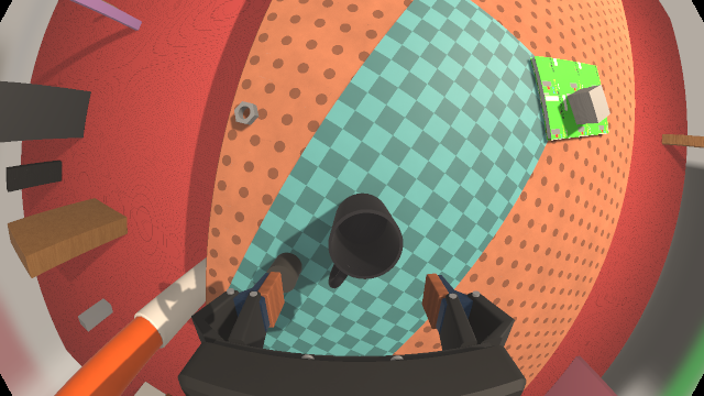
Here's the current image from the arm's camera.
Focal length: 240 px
Q: Distance, the nut located at (241, 111) to the mug located at (363, 240)?
A: about 22.0cm
Q: What's the z-distance of the nut located at (241, 111) from the camera?
A: about 26.8cm
Q: How much is the distance from the book located at (557, 92) to the spot at (421, 48)?
A: about 22.2cm
Q: Depth to the cube located at (589, 105), please.
A: about 21.5cm
